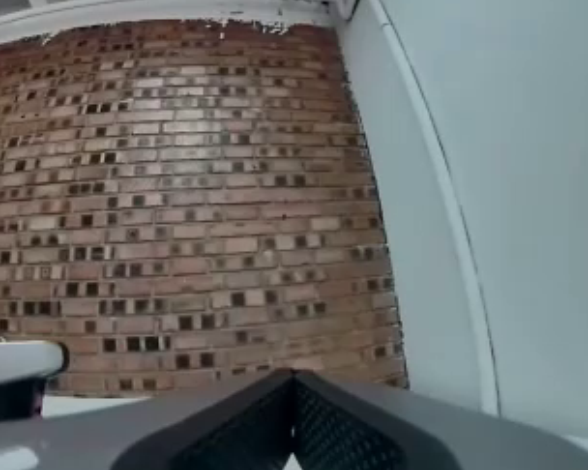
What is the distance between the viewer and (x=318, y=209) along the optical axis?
1.069 m

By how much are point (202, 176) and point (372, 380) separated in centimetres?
93.4

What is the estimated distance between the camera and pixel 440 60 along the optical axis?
70.5cm

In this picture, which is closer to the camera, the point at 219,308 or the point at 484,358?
the point at 484,358

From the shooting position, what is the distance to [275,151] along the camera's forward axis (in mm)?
1102

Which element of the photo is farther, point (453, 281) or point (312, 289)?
point (312, 289)

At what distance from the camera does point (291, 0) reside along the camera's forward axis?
55.03 inches

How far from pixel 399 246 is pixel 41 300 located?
125.4cm

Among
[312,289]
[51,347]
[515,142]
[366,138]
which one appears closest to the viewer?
[51,347]

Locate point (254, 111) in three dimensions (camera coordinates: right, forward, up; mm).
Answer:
(-162, 1134, 504)

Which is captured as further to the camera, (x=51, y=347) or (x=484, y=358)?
(x=484, y=358)

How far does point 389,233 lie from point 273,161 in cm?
51.3

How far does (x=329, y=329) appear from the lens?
96.0 cm

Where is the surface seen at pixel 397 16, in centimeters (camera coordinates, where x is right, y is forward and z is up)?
(36.3, 85.4, 76.7)

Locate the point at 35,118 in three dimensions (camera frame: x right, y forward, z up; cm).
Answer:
(-108.6, 94.9, 48.3)

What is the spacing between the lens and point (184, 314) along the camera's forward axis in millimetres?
887

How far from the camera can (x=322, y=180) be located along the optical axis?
3.624 feet

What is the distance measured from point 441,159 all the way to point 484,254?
0.927ft

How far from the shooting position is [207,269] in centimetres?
93.8

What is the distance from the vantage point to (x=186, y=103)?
1.088 meters

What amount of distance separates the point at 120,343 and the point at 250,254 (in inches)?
20.18

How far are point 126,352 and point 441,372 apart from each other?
3.179 ft

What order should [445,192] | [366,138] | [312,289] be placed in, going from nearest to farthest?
[445,192], [312,289], [366,138]
